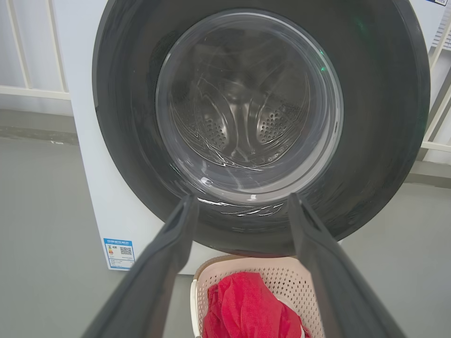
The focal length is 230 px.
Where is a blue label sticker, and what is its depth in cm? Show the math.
Location: (118, 248)
Edges: (106, 254), (133, 254)
Size in the image = 133 - 106 = 27 px
Real size ≈ 7.0 cm
Distance = focal length · real size / size in the image = 230 · 7.0 / 27 = 59.6 cm
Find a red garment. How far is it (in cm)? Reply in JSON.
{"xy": [247, 315], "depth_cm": 44.6}
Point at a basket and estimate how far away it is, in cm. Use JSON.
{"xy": [285, 273], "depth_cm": 57.2}
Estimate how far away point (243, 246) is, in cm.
43.3
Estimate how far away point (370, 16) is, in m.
0.30
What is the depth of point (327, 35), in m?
0.33
